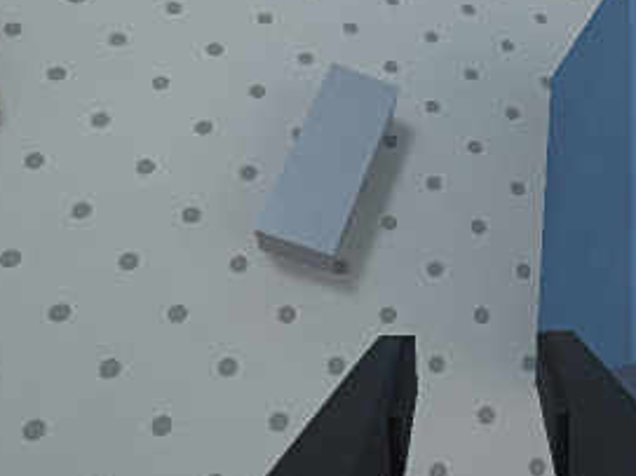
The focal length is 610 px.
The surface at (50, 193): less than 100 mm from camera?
No.
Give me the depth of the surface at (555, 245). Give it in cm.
21.7
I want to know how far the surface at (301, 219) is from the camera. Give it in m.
0.214
